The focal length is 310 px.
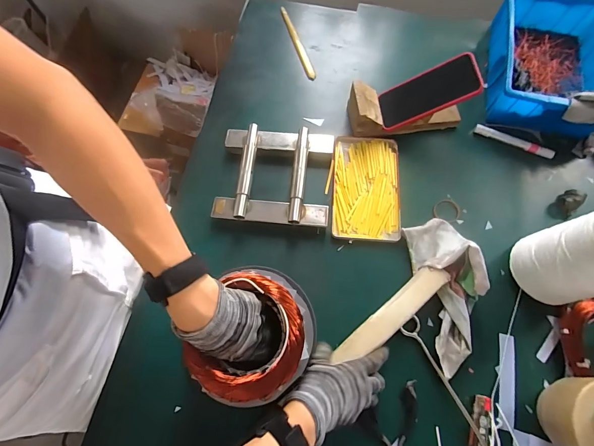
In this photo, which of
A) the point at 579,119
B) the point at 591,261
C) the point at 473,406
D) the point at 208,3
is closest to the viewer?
the point at 591,261

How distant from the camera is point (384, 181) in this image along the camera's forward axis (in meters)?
0.560

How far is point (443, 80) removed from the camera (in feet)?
1.793

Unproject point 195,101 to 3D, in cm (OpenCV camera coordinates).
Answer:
(-32.4, -38.9, 100.5)

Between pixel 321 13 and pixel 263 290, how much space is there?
0.656 m

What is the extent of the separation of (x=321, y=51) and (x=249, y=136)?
282mm

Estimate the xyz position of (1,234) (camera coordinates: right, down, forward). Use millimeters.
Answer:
(-264, 11, 281)

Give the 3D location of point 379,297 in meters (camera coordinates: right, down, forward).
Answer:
(0.129, 0.116, 0.489)

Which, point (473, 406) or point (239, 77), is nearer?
point (473, 406)

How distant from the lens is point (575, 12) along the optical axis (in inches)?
24.83

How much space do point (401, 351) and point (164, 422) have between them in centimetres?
35.2

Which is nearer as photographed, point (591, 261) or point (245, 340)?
point (245, 340)

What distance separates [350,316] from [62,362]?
0.380 meters

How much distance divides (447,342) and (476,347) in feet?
0.164

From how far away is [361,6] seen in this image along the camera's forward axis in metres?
0.707

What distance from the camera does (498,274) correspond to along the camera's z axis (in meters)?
0.507

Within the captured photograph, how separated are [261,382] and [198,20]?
151.8cm

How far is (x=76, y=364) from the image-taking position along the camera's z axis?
39.9cm

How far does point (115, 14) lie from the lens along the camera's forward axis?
4.428 ft

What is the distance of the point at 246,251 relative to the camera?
1.747 feet

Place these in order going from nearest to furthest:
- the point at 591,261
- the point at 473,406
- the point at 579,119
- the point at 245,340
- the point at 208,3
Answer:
the point at 245,340 < the point at 591,261 < the point at 473,406 < the point at 579,119 < the point at 208,3

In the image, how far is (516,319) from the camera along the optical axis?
0.485 meters

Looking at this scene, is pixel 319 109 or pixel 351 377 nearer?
pixel 351 377
